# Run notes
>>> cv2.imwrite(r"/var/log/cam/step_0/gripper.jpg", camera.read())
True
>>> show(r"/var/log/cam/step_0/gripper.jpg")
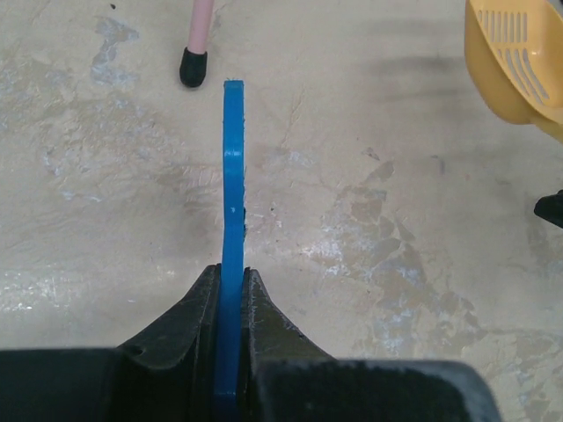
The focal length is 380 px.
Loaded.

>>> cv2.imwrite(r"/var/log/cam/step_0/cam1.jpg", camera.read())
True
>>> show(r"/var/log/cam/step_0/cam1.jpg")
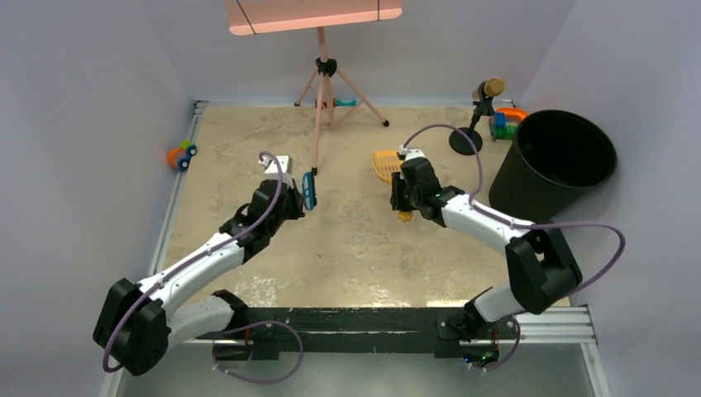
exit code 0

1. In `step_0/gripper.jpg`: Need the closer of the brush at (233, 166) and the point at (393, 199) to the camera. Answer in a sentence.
The brush at (233, 166) is closest.
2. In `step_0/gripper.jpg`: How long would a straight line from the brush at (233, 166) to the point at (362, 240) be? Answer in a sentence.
I'd say 0.19m.
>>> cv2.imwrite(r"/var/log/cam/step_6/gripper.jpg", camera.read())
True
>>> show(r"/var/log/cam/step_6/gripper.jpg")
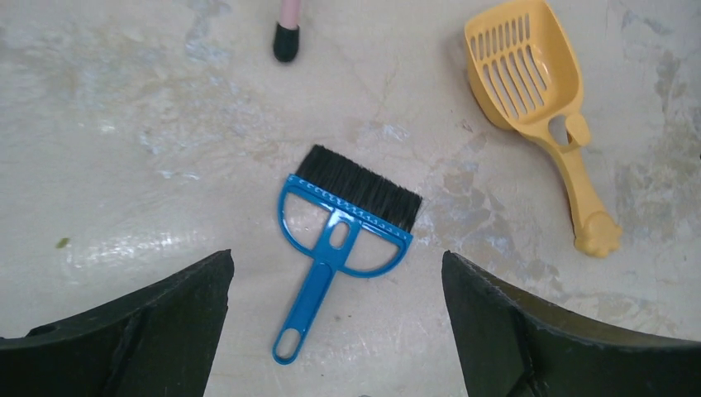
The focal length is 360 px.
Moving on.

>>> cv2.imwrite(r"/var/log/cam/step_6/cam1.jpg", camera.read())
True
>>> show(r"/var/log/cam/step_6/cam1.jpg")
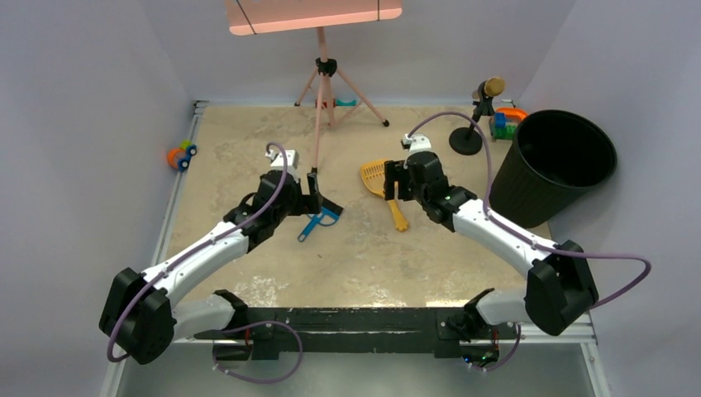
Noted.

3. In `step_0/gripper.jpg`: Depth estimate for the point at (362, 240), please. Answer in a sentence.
It's roughly 0.31m from the lens.
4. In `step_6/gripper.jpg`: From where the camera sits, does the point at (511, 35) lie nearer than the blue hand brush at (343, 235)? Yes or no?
no
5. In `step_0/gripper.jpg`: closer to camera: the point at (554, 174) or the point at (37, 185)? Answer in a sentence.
Pretty sure it's the point at (37, 185).
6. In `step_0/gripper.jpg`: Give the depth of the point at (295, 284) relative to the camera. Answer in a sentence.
I'd say 0.29m.
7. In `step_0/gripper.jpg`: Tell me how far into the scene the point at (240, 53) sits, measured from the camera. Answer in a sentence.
It's roughly 0.31m from the lens.
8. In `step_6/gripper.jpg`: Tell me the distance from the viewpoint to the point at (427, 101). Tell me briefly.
0.31m, roughly.
